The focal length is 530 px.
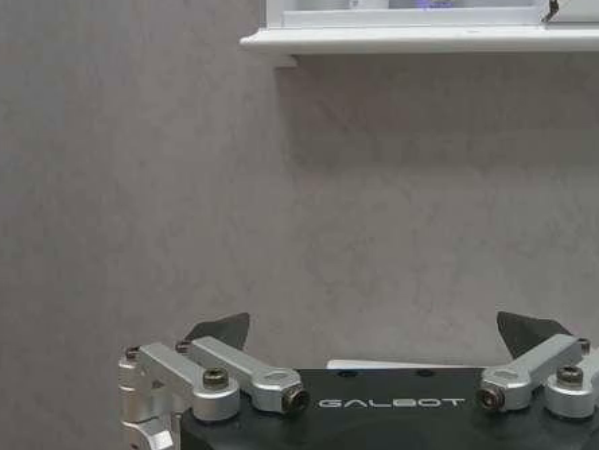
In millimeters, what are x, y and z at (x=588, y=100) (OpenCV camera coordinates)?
(332, -143, 572)

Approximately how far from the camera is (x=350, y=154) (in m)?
0.643

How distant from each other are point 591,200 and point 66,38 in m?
0.686

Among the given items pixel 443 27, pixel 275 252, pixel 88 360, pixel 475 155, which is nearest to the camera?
pixel 443 27

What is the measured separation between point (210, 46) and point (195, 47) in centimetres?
2.0

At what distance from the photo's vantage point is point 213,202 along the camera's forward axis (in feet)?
2.271

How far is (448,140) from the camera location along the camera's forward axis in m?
0.614

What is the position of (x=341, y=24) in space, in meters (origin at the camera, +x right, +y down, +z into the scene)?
(0.042, -0.202, 0.523)

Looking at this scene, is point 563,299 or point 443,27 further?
point 563,299

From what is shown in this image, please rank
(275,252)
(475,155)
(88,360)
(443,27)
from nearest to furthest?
(443,27) → (475,155) → (275,252) → (88,360)

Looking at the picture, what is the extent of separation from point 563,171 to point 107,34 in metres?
0.591

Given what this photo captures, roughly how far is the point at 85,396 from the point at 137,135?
14.84 inches

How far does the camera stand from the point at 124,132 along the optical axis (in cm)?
70.4

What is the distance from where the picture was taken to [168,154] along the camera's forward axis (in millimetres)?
695

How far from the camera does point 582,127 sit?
0.578m

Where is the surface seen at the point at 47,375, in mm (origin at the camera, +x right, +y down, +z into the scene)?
(-353, 211, 785)

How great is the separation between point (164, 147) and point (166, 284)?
182mm

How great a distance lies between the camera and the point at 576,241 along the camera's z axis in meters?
0.599

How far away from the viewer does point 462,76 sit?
599 millimetres

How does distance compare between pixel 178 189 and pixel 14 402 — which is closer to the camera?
pixel 178 189

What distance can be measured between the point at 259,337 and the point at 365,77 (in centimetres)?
35.8

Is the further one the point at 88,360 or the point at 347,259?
the point at 88,360

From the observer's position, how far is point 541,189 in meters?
0.598
